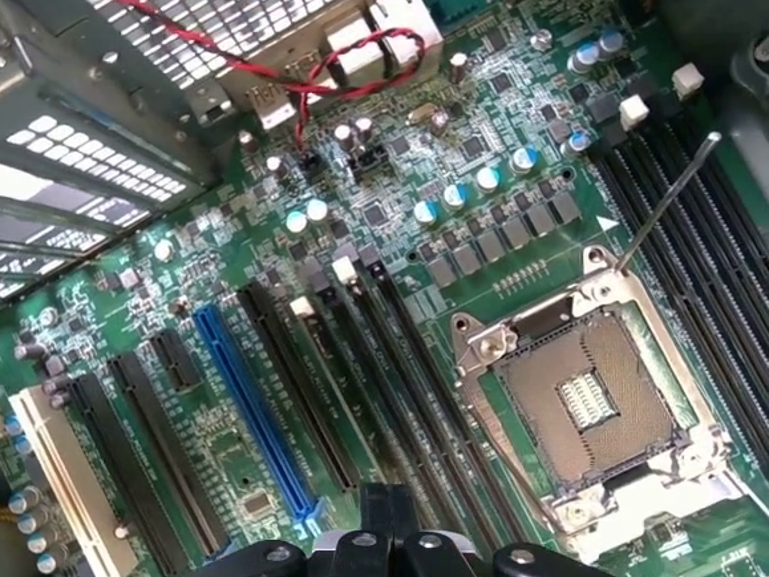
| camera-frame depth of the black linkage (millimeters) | 87 |
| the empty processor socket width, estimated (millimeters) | 49 |
